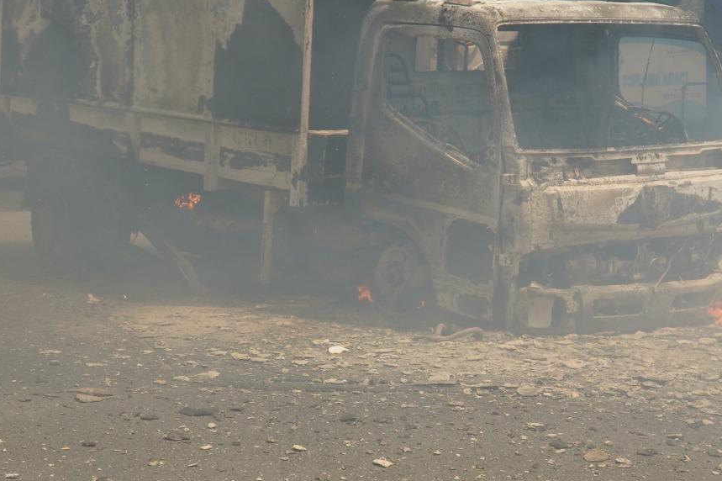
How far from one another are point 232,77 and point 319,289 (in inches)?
64.5

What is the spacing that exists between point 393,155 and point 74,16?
371 cm

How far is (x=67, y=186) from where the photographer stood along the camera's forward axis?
10220mm

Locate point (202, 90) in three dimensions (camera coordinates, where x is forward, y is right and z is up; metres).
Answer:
(8.90, -1.12, 1.06)

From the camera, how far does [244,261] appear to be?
30.8ft

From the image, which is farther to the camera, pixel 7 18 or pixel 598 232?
pixel 7 18

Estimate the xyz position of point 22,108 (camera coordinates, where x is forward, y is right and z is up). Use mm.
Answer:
(10981, -2926, 1146)

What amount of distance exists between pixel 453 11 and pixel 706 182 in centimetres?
188

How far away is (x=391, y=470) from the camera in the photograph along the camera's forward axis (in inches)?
204

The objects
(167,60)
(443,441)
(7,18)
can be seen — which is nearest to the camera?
(443,441)

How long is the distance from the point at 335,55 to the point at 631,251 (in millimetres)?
2469

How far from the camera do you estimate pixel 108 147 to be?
997 cm

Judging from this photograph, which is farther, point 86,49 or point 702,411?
point 86,49

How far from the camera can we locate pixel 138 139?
962 cm

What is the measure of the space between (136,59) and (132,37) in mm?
170

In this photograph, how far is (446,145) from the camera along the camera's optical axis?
25.0 ft

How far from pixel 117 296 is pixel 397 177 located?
2.49 meters

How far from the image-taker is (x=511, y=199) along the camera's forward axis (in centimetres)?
714

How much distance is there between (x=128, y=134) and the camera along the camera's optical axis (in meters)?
9.71

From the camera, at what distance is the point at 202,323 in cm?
812

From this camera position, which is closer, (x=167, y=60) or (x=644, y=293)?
(x=644, y=293)

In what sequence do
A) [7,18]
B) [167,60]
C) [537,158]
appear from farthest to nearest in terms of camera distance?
1. [7,18]
2. [167,60]
3. [537,158]

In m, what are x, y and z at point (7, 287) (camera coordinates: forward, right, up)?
(9.53, -2.64, -0.35)
